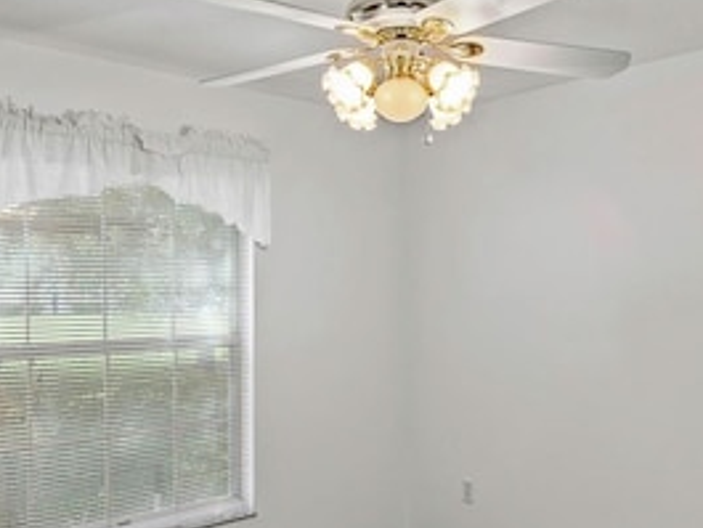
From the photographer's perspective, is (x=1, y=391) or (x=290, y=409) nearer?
(x=1, y=391)

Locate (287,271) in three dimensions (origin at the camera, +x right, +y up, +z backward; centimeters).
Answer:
(-30, -5, -414)

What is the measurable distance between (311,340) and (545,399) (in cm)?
115

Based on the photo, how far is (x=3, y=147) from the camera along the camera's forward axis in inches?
127

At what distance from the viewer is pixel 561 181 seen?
390 cm

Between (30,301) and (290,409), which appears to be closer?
(30,301)

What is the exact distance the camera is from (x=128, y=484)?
3.64 m

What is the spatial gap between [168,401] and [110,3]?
171cm

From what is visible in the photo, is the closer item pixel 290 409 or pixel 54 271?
pixel 54 271

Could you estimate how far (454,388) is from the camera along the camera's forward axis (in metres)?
4.37

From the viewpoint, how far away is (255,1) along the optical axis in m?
1.99

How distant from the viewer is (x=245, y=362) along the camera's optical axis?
158 inches

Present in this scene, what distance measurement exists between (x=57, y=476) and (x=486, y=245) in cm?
221

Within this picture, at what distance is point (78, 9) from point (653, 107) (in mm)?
2242

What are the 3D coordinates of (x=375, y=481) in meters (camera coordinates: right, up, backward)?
(0.13, -1.15, -4.47)

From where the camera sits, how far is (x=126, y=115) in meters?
3.60

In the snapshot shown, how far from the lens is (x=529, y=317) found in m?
4.02

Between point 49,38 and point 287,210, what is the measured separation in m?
1.33

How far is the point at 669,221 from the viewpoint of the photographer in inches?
138

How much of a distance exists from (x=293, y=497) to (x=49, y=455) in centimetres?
121

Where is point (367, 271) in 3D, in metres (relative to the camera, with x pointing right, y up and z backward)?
(0.09, -0.05, -4.46)
